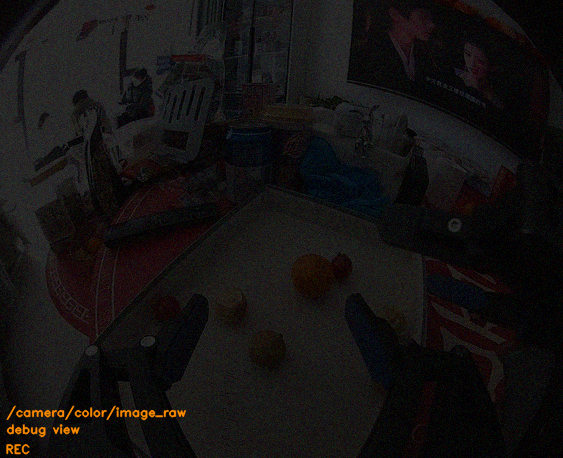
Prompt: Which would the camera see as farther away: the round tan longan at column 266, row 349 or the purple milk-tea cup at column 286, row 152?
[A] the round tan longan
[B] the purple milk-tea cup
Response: [B]

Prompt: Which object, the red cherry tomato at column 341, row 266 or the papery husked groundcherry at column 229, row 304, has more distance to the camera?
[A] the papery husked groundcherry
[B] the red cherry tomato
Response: [B]

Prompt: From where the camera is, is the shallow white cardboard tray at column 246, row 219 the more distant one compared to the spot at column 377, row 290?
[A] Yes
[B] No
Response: [A]

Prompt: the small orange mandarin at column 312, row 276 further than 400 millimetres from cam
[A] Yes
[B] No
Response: [B]

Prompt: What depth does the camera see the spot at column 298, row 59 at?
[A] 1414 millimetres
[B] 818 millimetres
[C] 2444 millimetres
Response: [A]

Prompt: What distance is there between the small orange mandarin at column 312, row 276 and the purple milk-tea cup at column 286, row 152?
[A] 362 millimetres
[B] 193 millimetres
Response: [B]

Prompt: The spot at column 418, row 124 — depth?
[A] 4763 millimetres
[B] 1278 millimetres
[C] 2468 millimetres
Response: [B]

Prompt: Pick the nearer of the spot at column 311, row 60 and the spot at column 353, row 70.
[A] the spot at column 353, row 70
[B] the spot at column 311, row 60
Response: [A]

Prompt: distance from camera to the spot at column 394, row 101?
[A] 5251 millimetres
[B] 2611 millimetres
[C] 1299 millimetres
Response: [C]

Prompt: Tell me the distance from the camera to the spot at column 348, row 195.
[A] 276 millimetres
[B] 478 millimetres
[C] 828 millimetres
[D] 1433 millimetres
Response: [A]

